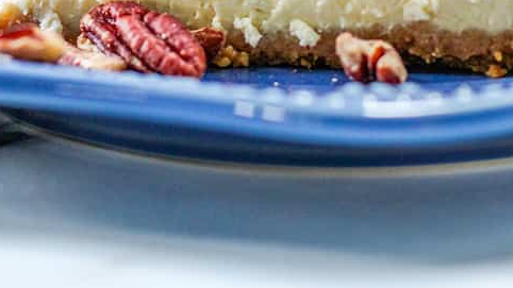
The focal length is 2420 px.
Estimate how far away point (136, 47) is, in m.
0.442
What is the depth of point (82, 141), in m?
0.421
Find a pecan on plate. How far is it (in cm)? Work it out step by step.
Pixel: (144, 38)
Endpoints: (85, 15), (205, 64)
Size in the image = sqrt((205 - 85)^2 + (64 - 15)^2) = 130 px
Real size: about 2.4 cm
Depth = focal length * real size / size in the image = 2420 * 2.4 / 130 = 44.7 cm
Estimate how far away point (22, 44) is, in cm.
43.0
